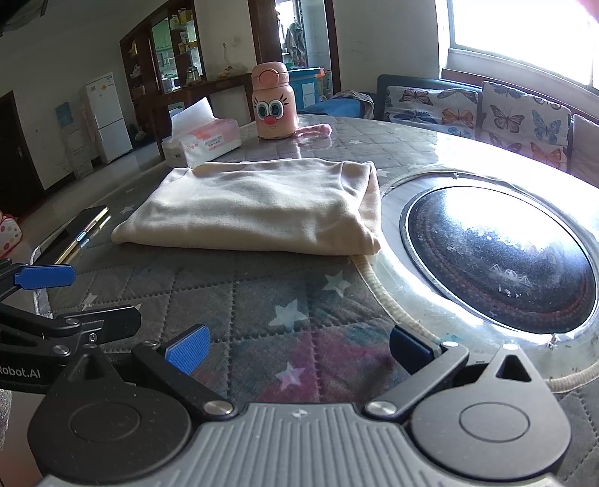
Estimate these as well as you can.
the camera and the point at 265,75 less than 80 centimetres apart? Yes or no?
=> yes
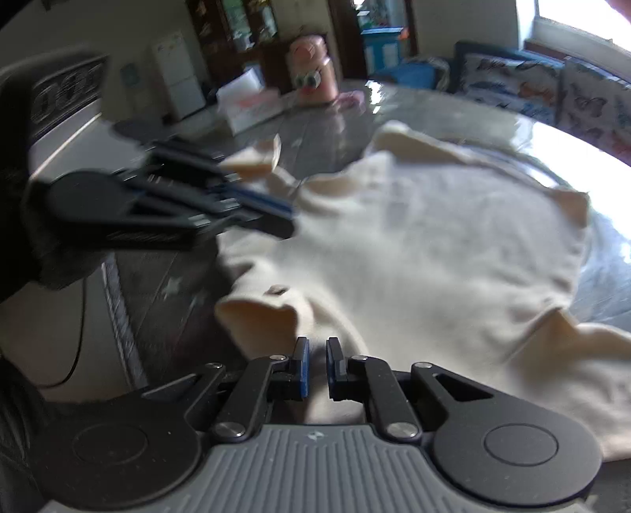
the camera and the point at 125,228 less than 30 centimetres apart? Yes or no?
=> yes
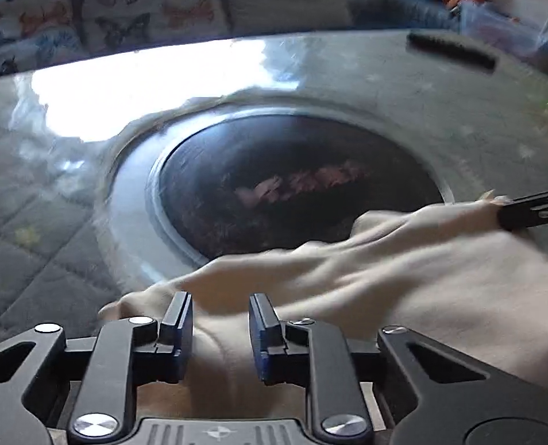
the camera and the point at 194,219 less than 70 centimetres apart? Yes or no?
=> yes
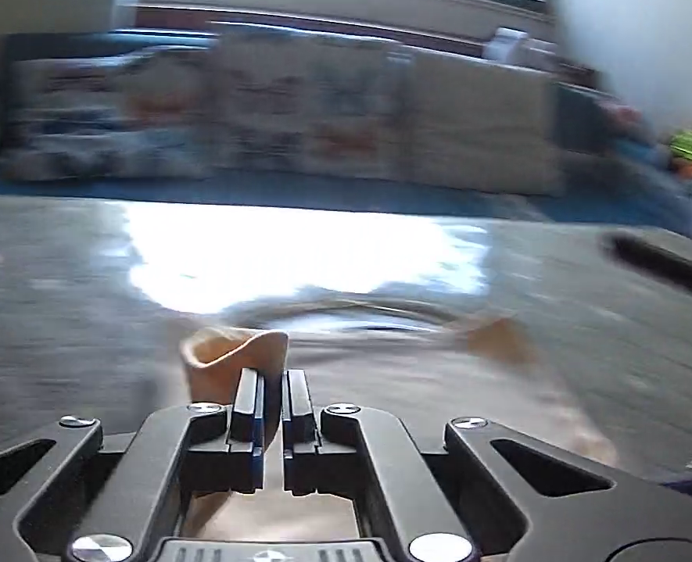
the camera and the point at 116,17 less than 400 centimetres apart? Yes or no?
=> yes
